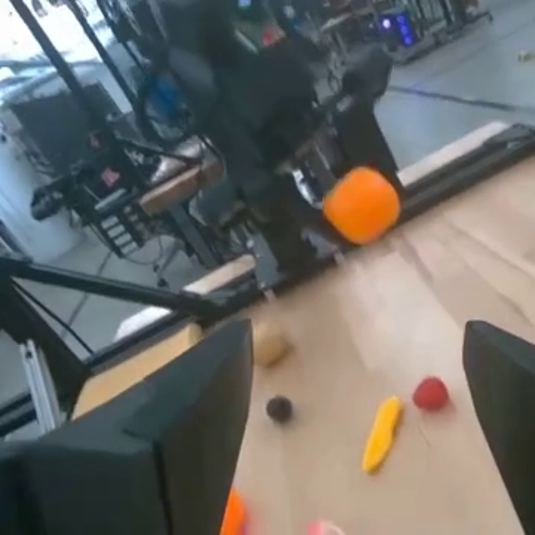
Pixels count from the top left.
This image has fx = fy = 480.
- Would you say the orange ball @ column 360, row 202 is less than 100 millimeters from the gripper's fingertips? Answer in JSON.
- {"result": false}
